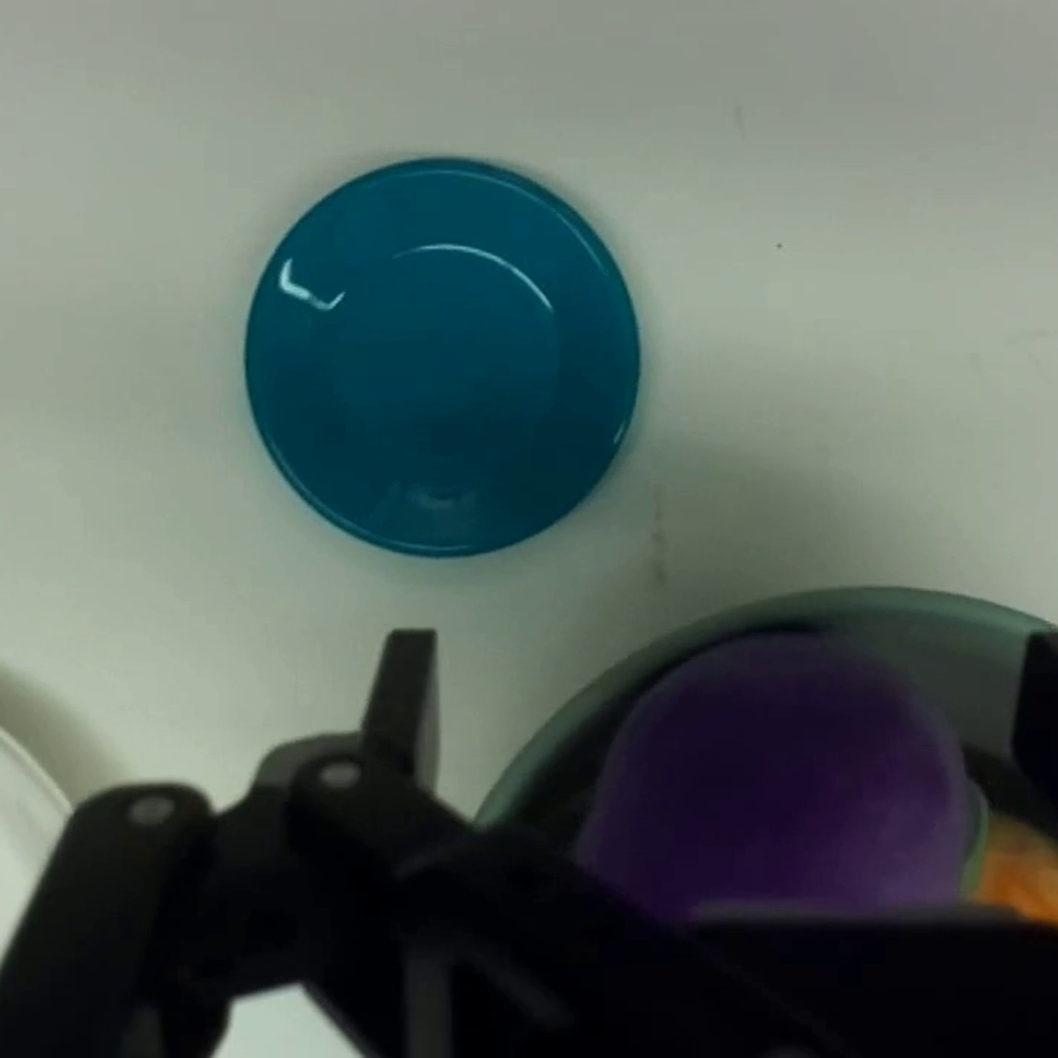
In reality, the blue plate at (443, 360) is 10.1 cm wide.
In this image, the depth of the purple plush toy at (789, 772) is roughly 16.7 cm.
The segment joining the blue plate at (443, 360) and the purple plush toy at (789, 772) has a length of 15.0 cm.
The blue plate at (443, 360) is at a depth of 27.8 cm.
